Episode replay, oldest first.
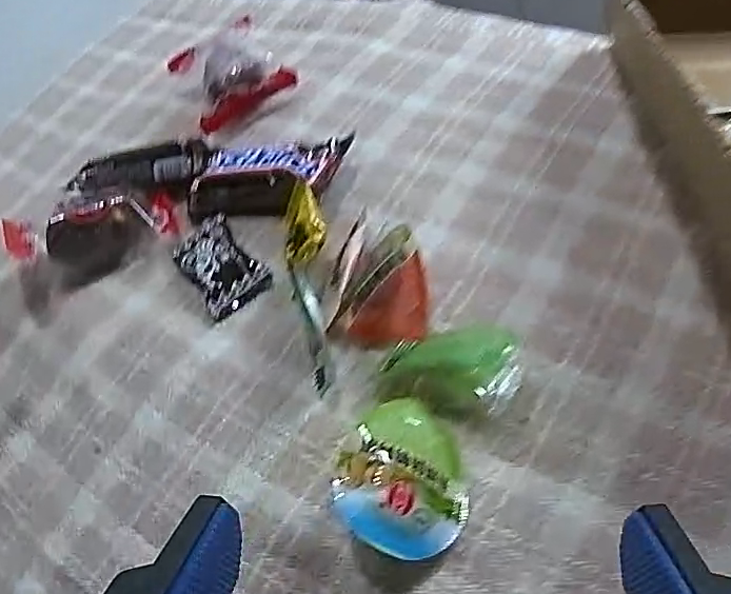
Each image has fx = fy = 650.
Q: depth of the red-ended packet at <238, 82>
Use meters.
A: 0.315 m
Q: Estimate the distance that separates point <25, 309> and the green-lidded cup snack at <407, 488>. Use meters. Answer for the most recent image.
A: 0.210 m
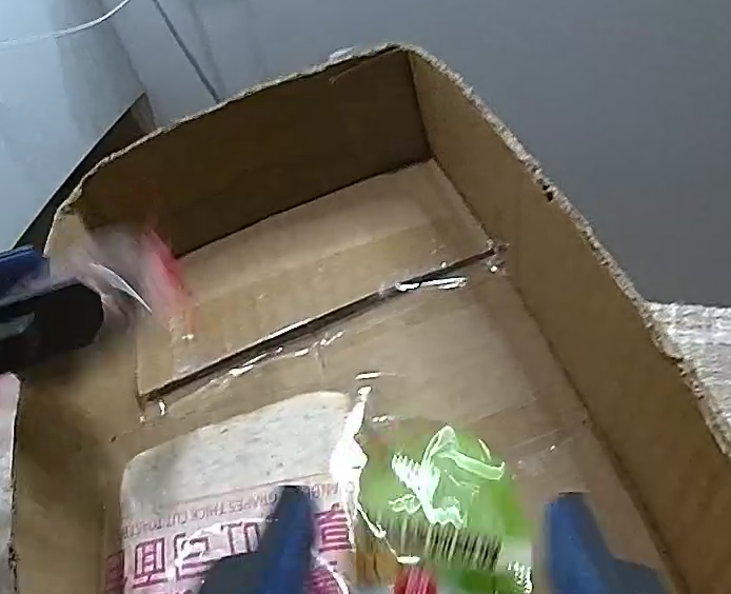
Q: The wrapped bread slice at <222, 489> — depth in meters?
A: 0.165 m
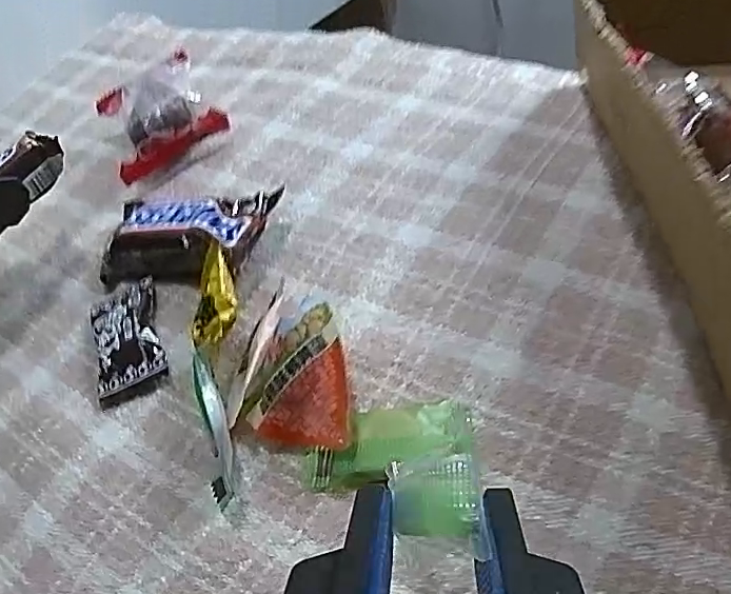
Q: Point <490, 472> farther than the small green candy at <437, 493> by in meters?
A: 0.051 m
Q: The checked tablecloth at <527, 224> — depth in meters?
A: 0.224 m
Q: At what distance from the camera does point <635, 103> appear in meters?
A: 0.182 m
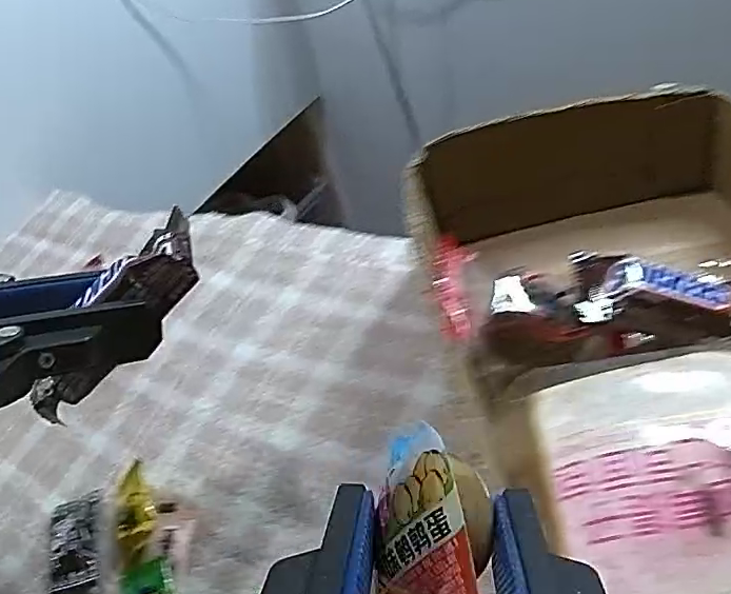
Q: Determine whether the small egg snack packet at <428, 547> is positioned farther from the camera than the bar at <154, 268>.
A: no
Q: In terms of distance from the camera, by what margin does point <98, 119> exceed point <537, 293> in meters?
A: 0.318 m
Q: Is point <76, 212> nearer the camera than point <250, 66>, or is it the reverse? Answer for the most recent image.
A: point <76, 212>
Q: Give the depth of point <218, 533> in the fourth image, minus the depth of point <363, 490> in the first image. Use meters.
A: 0.077 m
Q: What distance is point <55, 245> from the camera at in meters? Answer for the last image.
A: 0.446 m
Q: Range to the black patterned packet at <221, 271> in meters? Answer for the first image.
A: 0.254 m
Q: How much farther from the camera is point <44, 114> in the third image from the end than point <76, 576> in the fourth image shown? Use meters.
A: 0.403 m
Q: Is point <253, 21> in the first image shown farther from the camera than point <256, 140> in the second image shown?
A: yes
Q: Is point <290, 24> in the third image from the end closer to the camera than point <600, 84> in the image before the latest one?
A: no
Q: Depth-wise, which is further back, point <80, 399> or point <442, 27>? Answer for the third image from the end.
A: point <442, 27>
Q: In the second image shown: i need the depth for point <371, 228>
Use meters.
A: 0.274 m
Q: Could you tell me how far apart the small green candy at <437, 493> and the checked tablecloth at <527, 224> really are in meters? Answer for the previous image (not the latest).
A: 0.133 m
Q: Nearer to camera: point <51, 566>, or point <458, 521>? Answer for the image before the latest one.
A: point <458, 521>
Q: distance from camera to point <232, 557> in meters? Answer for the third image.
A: 0.162 m
